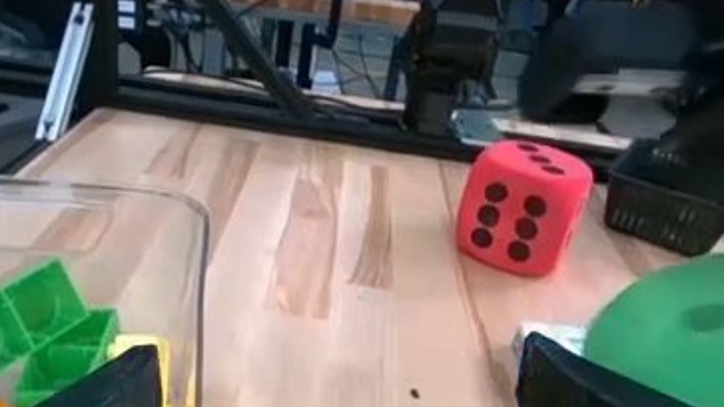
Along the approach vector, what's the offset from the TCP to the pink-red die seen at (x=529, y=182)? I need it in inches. ~14.1 in
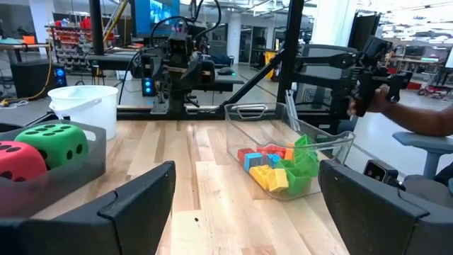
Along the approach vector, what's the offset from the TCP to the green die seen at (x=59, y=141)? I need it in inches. ~9.7 in
